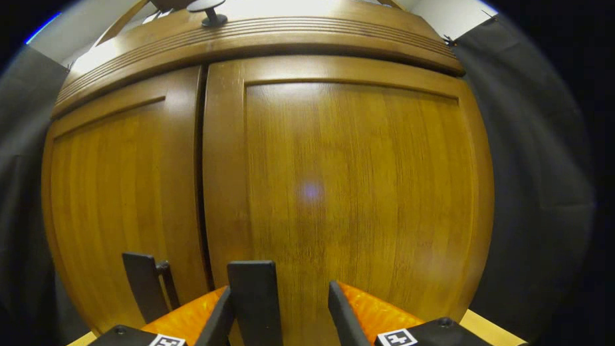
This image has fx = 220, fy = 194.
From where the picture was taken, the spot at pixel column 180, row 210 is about 14 centimetres away.
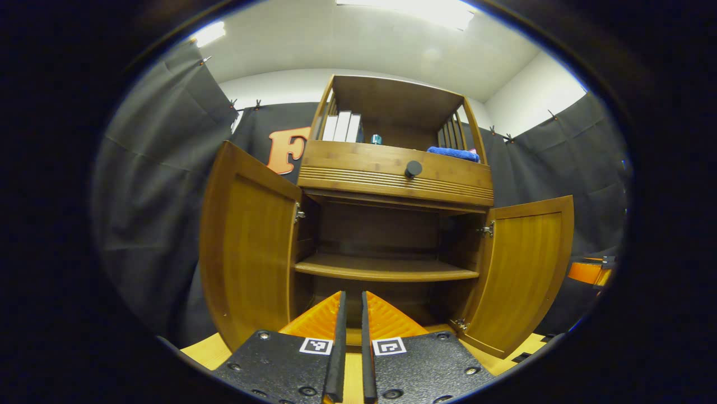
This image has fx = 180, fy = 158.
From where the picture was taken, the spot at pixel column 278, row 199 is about 32 centimetres away.
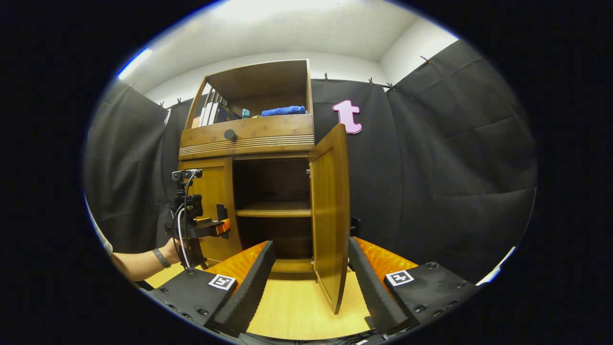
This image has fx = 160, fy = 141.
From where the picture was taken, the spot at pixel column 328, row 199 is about 30 centimetres away.
